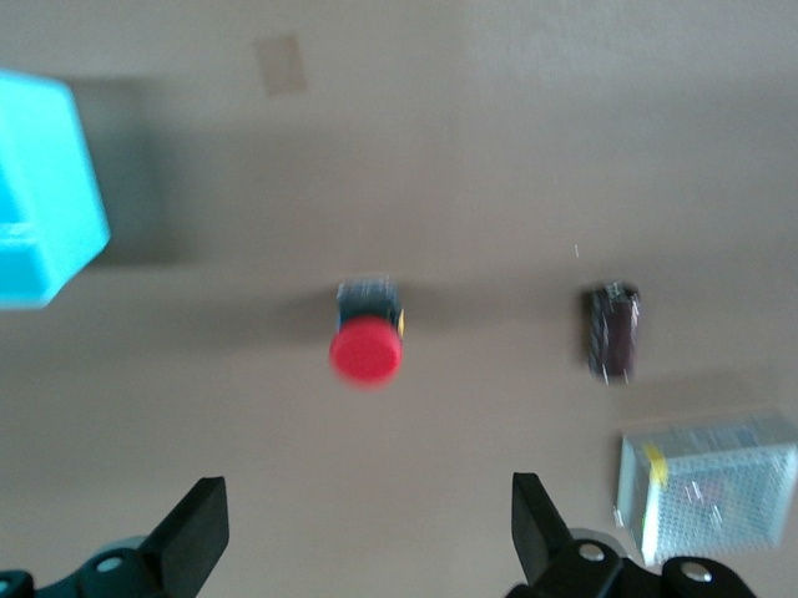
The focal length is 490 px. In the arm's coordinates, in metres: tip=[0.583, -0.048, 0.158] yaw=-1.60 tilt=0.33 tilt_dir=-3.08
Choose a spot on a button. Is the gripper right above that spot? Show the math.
Button: at (367, 350)
Spot straight below the gripper: (376, 349)
Gap right in the image ~ -0.004 m
Gap up in the image ~ -0.001 m
Image right, in the arm's axes = (cos(yaw), sin(yaw)) = (cos(-1.60), sin(-1.60)) = (-0.029, -1.000)
Image up, in the arm's axes = (-sin(yaw), cos(yaw)) = (1.000, -0.029)
Move = gap right * image right + gap up * image up = -0.004 * (-0.029, -1.000) + (-0.001) * (1.000, -0.029) = (-0.001, 0.004) m
Target = tip + move = (0.583, -0.048) + (-0.001, 0.004) = (0.582, -0.044) m
Distance to move = sqrt((-0.001)**2 + 0.004**2) = 0.004 m
Lined up (within 0.02 m)? 0.004 < 0.02, so yes
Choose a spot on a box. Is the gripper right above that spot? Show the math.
Box: at (44, 187)
Spot straight below the gripper: (376, 349)
Gap right in the image ~ -0.160 m
Gap up in the image ~ 0.083 m
Image right, in the arm's axes = (cos(yaw), sin(yaw)) = (cos(-1.60), sin(-1.60)) = (-0.029, -1.000)
Image up, in the arm's axes = (-sin(yaw), cos(yaw)) = (1.000, -0.029)
Move = gap right * image right + gap up * image up = -0.160 * (-0.029, -1.000) + 0.083 * (1.000, -0.029) = (0.088, 0.158) m
Target = tip + move = (0.583, -0.048) + (0.088, 0.158) = (0.671, 0.110) m
Distance to move = sqrt(0.088**2 + 0.158**2) = 0.181 m
Lined up (within 0.02 m)? 0.181 >= 0.02, so no
